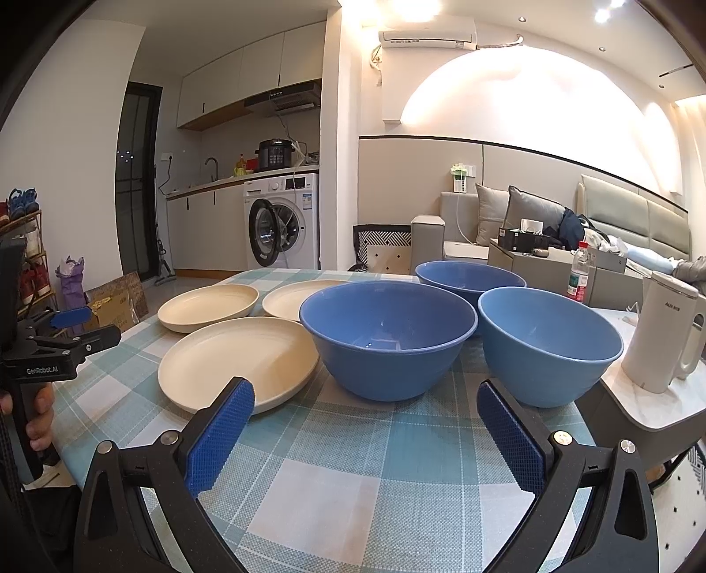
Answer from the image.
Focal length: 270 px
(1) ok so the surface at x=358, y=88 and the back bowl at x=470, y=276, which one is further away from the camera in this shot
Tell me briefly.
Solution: Farther: the surface at x=358, y=88
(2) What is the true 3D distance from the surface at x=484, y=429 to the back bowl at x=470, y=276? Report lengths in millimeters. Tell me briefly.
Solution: My estimate is 292 millimeters.
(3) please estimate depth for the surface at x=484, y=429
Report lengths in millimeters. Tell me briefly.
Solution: That's 209 millimeters.
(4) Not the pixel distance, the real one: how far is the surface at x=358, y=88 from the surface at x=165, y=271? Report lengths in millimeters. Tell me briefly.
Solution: 2594 millimeters or so.
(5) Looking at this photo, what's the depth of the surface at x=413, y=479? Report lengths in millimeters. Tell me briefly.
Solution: It's about 167 millimeters away.
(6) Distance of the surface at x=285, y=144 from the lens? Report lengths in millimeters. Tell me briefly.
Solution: Roughly 1754 millimeters from the viewpoint.
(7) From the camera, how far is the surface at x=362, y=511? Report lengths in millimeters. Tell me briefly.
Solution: Somewhere near 142 millimeters.
